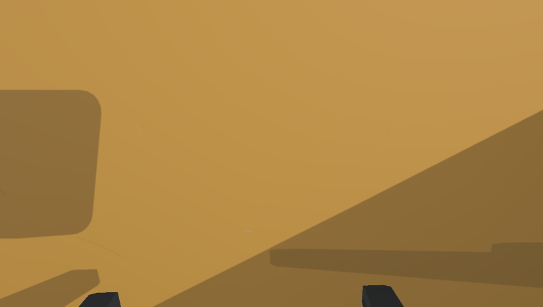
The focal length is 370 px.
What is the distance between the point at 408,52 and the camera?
0.314 ft

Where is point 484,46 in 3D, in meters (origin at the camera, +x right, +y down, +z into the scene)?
(0.054, -0.027, 0.095)

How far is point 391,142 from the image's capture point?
0.105m

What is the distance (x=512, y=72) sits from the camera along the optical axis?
98 millimetres

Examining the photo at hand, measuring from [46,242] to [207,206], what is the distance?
0.052m

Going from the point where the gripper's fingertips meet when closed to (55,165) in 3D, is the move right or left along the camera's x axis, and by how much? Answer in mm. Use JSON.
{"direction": "left", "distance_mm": 54}

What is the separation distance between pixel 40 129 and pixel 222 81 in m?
0.053

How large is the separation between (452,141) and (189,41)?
7.6 centimetres

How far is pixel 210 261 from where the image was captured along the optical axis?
0.119m

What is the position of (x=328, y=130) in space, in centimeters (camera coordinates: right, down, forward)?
(1.6, -0.6, 10.3)

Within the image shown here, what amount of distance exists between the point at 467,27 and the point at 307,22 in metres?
0.040

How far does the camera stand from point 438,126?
0.338 ft

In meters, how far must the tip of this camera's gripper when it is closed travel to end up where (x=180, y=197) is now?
0.034

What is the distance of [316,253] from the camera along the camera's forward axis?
11.8cm

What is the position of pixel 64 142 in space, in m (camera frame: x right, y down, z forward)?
(-0.058, -0.003, 0.104)

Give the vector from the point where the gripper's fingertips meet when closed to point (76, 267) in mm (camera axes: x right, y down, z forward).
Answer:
(-54, 0, 23)

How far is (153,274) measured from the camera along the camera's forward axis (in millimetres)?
120

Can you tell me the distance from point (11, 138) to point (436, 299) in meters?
0.140

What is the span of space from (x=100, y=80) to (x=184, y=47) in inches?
0.95

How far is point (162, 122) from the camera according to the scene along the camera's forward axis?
102 millimetres

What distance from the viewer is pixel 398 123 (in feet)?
0.336
